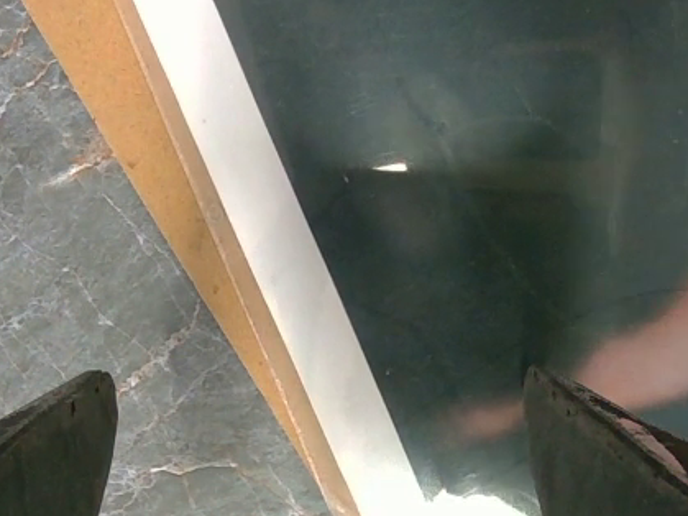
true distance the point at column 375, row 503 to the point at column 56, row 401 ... 0.082 m
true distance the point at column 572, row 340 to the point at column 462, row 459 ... 0.037 m
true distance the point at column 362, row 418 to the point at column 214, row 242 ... 0.054 m
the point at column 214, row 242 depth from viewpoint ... 0.166 m
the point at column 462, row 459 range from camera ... 0.160 m
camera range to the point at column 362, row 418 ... 0.165 m
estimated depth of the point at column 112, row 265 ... 0.175 m
